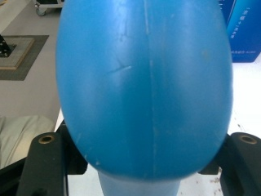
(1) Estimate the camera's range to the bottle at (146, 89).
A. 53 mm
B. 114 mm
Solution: A
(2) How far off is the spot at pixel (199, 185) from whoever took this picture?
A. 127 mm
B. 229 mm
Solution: B
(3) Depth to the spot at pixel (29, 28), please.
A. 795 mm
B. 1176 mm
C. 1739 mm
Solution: C
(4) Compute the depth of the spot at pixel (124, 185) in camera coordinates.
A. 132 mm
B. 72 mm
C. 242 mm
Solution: B
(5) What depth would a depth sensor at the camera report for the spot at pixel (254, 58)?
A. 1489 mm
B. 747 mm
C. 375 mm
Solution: C
